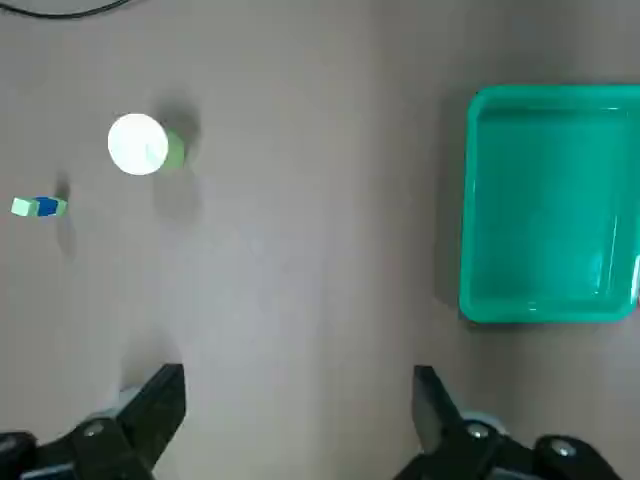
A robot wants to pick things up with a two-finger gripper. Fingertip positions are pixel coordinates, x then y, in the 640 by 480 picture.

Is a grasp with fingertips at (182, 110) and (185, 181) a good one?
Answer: No

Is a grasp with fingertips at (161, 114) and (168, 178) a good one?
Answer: Yes

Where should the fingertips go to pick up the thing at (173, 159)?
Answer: [[141, 181], [154, 112]]

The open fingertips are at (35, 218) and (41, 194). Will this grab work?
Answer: Yes

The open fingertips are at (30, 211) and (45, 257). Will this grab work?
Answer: No

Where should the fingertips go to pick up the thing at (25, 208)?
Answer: [[34, 189], [39, 223]]

